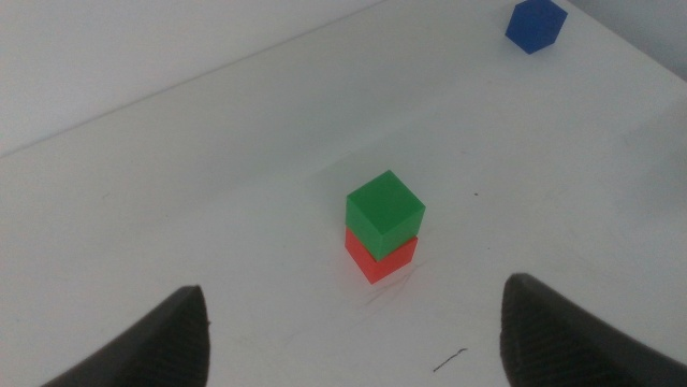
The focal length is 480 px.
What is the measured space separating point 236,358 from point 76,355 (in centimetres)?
15.1

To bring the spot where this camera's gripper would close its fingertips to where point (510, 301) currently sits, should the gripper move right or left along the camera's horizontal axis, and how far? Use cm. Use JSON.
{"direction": "right", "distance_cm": 3.3}

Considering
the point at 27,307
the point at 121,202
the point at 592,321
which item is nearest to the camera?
the point at 592,321

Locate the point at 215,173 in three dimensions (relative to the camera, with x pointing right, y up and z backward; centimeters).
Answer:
(-15.8, 2.6, -57.6)

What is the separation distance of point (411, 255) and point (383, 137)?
0.178 m

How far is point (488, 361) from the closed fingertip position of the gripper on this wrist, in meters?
0.375

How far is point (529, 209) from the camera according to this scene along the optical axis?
541 millimetres

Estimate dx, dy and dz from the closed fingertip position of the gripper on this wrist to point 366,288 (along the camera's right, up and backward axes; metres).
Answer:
(0.014, -0.065, -0.374)

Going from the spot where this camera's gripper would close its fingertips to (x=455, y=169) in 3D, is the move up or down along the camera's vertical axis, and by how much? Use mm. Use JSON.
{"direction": "up", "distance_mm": 60}

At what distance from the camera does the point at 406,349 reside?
18.01 inches

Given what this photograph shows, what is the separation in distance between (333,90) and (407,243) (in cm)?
28.0

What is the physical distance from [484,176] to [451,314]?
176 mm

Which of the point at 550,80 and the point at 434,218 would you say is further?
the point at 550,80

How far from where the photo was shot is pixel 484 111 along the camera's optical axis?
24.63 inches

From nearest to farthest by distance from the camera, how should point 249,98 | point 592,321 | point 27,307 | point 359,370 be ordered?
point 592,321 → point 359,370 → point 27,307 → point 249,98

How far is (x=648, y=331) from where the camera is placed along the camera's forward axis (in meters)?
0.462

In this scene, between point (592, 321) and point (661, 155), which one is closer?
point (592, 321)

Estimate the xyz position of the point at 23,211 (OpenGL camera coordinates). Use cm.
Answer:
(-36.6, -1.7, -54.8)

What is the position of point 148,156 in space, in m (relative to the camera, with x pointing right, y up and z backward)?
(-0.242, 0.048, -0.591)

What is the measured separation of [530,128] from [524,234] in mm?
156

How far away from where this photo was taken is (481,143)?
23.46 inches

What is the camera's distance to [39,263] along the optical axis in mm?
511

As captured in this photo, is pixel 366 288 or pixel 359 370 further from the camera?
pixel 366 288

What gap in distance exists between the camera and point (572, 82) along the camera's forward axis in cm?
65.1

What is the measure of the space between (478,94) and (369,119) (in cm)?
15.0

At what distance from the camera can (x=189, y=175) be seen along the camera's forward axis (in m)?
0.575

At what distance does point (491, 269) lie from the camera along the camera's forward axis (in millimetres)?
502
